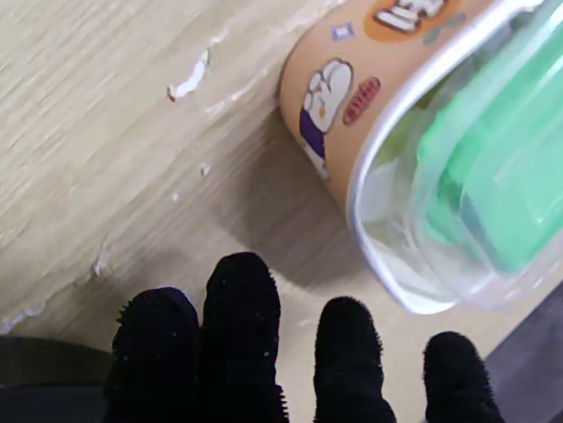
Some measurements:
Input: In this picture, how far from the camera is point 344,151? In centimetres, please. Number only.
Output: 13
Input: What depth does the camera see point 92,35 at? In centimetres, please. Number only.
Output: 14
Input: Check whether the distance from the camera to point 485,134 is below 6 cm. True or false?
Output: false
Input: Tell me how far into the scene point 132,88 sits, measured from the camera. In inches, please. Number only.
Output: 6
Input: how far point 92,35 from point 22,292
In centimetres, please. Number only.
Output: 8
